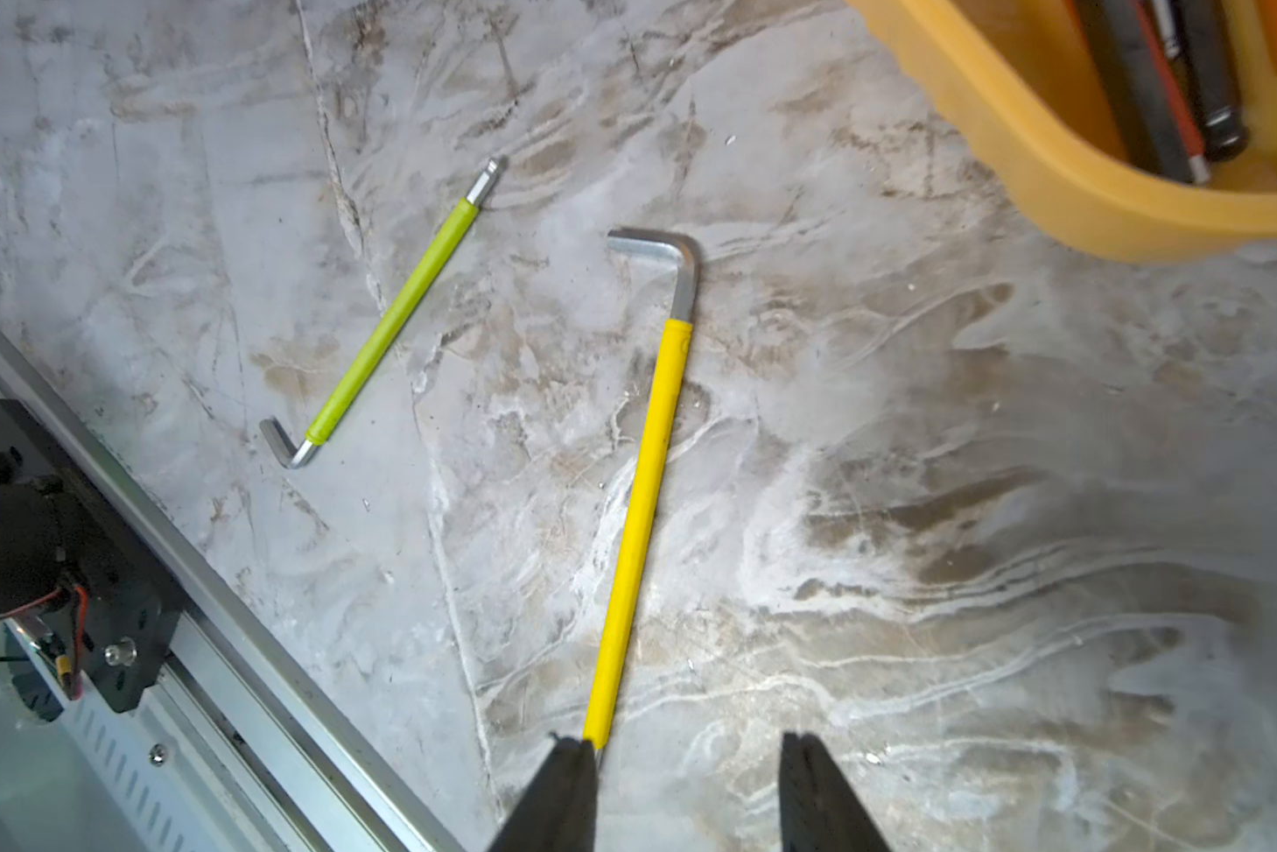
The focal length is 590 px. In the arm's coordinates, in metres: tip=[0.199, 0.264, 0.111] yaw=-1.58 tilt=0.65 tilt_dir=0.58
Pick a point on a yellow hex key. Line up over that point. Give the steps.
Yellow hex key: at (641, 242)
Going straight down, the gripper lands at: (813, 626)
Error right in the image ≈ -0.056 m
Error up in the image ≈ 0.117 m
Image right, in the arm's axes = (cos(yaw), sin(yaw)) = (cos(-1.58), sin(-1.58)) = (-0.009, -1.000)
Image up, in the arm's axes = (-sin(yaw), cos(yaw)) = (1.000, -0.009)
Move = error right × image right + error up × image up = -0.056 × (-0.009, -1.000) + 0.117 × (1.000, -0.009) = (0.118, 0.055) m
Target = tip + move = (0.199, 0.264) + (0.118, 0.055) = (0.317, 0.319) m
Distance to move = √(0.118² + 0.055²) = 0.130 m
Lined up before moving (within 0.02 m)? 0.130 ≥ 0.02, so no
